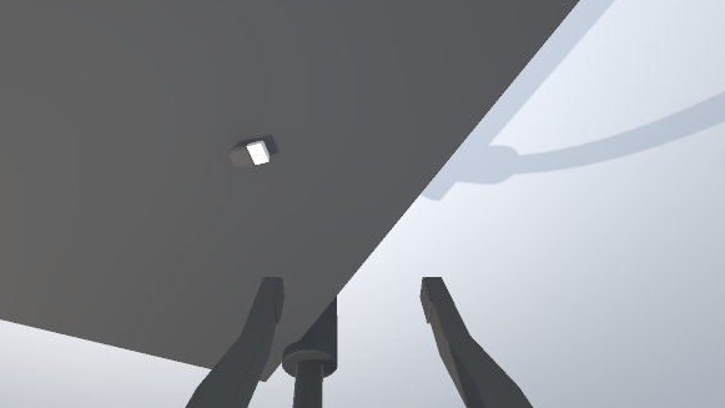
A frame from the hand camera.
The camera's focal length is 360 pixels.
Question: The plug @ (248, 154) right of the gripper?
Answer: No

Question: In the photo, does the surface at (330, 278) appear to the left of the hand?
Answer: Yes

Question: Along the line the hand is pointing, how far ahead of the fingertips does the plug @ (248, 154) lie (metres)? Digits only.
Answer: 0.224

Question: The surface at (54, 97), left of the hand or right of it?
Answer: left

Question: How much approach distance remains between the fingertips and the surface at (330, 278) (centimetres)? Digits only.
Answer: 27.2

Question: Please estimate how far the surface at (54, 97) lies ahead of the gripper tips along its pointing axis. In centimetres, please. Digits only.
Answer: 22.6

